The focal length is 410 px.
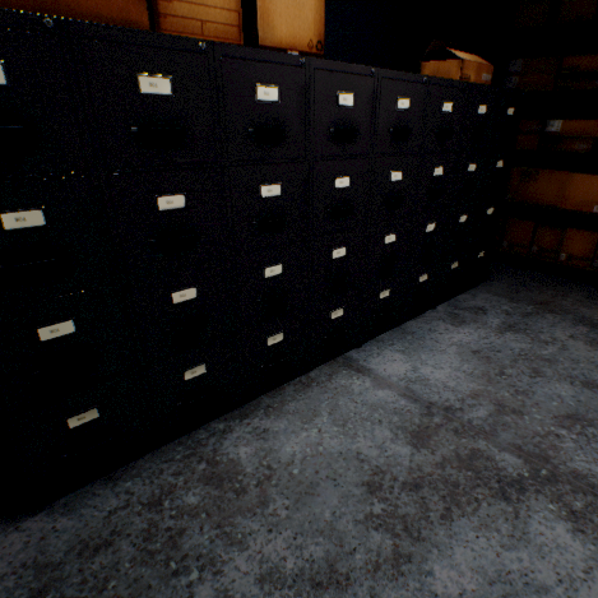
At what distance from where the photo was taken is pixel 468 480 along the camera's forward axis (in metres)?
1.39

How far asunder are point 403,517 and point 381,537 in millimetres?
108

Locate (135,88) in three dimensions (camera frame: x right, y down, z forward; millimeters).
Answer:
(-436, -564, 1178)

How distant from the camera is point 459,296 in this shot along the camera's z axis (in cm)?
295

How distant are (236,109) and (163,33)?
0.92 ft

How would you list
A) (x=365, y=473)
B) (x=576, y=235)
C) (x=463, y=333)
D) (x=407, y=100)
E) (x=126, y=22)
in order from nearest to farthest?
1. (x=126, y=22)
2. (x=365, y=473)
3. (x=407, y=100)
4. (x=463, y=333)
5. (x=576, y=235)

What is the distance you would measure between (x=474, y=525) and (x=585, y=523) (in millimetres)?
364

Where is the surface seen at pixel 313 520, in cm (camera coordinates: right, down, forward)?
(5, 71, 125)

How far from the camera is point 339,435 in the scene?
5.29 feet

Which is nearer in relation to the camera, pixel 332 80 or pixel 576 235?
pixel 332 80

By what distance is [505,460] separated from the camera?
1.47 m

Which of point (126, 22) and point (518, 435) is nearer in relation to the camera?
point (126, 22)

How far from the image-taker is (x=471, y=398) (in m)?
1.82

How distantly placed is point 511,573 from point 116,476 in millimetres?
1308

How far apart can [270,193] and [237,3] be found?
0.59m

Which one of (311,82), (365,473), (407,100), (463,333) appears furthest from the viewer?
(463,333)

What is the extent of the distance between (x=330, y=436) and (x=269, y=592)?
0.63 m

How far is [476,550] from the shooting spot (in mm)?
1143

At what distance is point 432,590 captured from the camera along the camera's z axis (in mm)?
1041

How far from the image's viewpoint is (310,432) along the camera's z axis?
1629mm

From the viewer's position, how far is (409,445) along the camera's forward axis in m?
1.55

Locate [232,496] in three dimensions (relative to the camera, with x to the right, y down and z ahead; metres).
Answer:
(-0.22, 0.67, 1.35)

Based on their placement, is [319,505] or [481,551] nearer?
[481,551]
